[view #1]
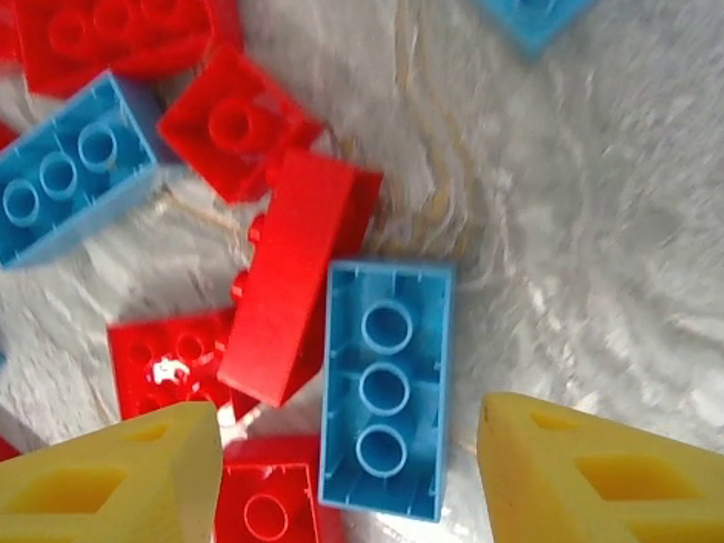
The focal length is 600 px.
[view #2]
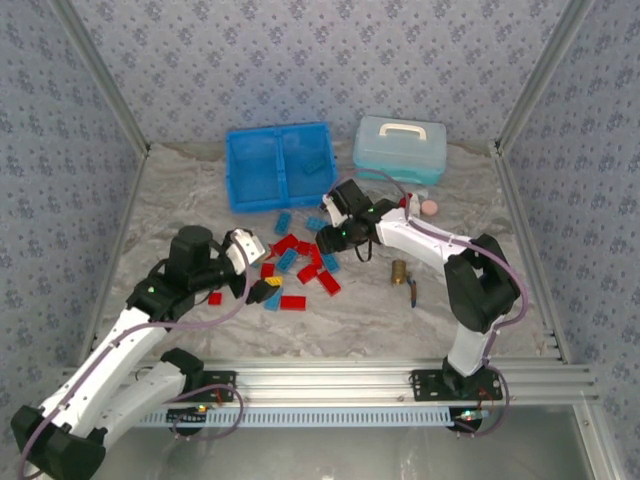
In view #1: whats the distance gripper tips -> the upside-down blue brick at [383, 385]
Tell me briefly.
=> Distance is 65 millimetres.
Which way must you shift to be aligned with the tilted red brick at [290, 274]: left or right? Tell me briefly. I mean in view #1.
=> The answer is left.
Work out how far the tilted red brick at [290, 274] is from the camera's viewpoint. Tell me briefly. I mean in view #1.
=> Maybe 149 millimetres.
